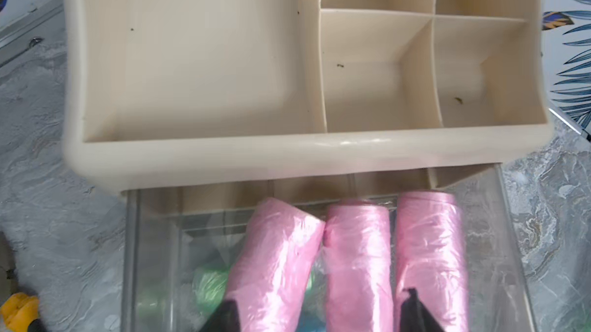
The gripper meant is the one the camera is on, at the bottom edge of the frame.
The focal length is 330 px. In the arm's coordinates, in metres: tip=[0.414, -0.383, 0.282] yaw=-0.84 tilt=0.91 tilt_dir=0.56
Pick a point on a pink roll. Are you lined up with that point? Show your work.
Pink roll: pixel (269, 272)
Where the gripper would land if it went straight down: (291, 308)
Offset right in the picture ~ -0.012 m
Offset up in the picture ~ 0.015 m
Picture right, in the arm's axes = (cos(yaw), sin(yaw)) = (cos(-0.84), sin(-0.84)) = (0.667, -0.745)
Picture up, in the arm's axes = (-sin(yaw), cos(yaw)) = (0.745, 0.667)
Move = offset right * picture right + offset up * picture up = -0.012 * (0.667, -0.745) + 0.015 * (0.745, 0.667) = (0.003, 0.019) m
Target = tip + move = (0.414, -0.383) + (0.003, 0.019) = (0.417, -0.364) m
Distance to move = sqrt(0.003**2 + 0.019**2) = 0.019 m
Lined up (within 0.02 m)? 0.019 < 0.02, so yes
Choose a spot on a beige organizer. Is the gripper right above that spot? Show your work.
Beige organizer: pixel (253, 54)
Where the gripper would land if it went straight down: (291, 308)
Offset right in the picture ~ -0.028 m
Offset up in the picture ~ 0.106 m
Picture right, in the arm's axes = (cos(yaw), sin(yaw)) = (cos(-0.84), sin(-0.84)) = (0.667, -0.745)
Picture up, in the arm's axes = (-sin(yaw), cos(yaw)) = (0.745, 0.667)
Move = offset right * picture right + offset up * picture up = -0.028 * (0.667, -0.745) + 0.106 * (0.745, 0.667) = (0.060, 0.092) m
Target = tip + move = (0.414, -0.383) + (0.060, 0.092) = (0.474, -0.291) m
Distance to move = sqrt(0.060**2 + 0.092**2) = 0.110 m
Lined up (within 0.02 m)? 0.110 >= 0.02, so no
